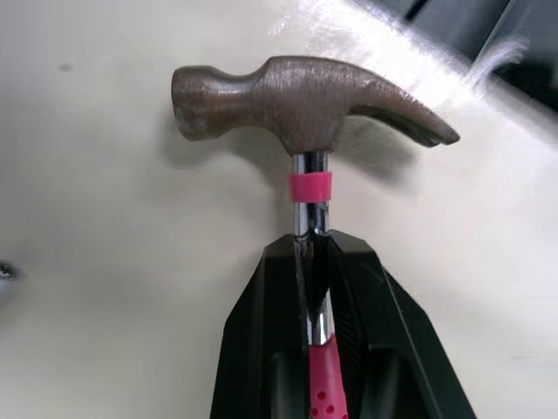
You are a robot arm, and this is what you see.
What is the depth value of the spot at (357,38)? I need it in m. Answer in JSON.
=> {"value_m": 0.107}
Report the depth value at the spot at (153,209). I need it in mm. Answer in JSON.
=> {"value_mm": 109}
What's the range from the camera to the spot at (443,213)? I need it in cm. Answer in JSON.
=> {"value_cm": 11.4}
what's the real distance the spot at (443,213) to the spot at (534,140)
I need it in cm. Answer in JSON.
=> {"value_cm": 4.0}
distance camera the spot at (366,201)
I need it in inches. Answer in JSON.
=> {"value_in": 4.4}
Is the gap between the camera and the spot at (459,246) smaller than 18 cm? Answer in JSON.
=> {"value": true}
